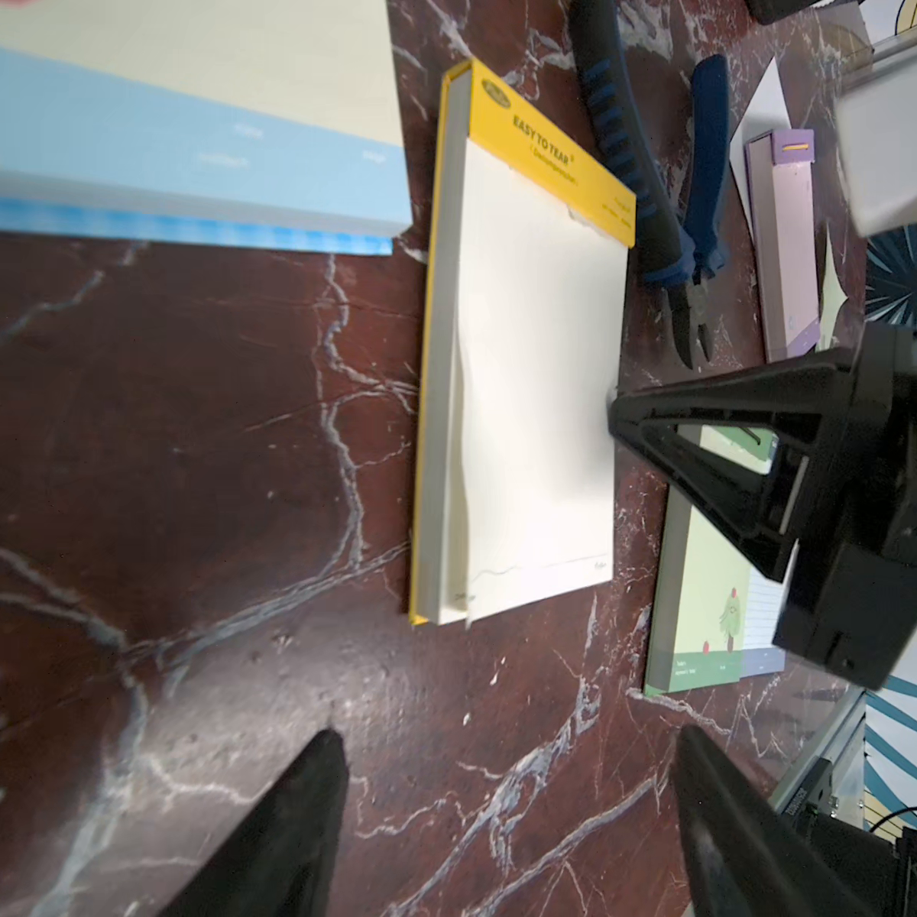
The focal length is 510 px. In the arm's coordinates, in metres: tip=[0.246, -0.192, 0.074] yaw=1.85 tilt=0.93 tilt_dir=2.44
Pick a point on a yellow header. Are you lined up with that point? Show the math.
Yellow header: pixel (511, 128)
Spot straight below the gripper: (337, 660)
Error right in the image: about 0.049 m
Error up in the image: about 0.144 m
Image right, in the arm's axes = (cos(yaw), sin(yaw)) = (cos(1.85), sin(1.85)) = (-0.276, 0.961)
Image up, in the arm's axes = (-sin(yaw), cos(yaw)) = (-0.961, -0.276)
Move = error right * image right + error up * image up = 0.049 * (-0.276, 0.961) + 0.144 * (-0.961, -0.276) = (-0.152, 0.007) m
New position = tip + move = (0.246, -0.192) + (-0.152, 0.007) = (0.094, -0.185) m
Length of the move = sqrt((-0.152)^2 + 0.007^2) = 0.152 m
Lined up (within 0.02 m)? 0.152 >= 0.02, so no
